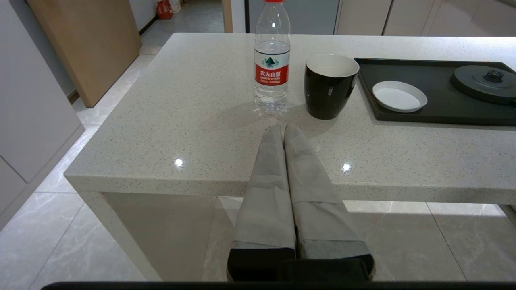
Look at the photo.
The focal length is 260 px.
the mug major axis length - 12 centimetres
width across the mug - 8 centimetres
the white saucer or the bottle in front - the bottle
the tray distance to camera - 52 centimetres
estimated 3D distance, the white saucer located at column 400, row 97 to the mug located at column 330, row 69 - 17 centimetres
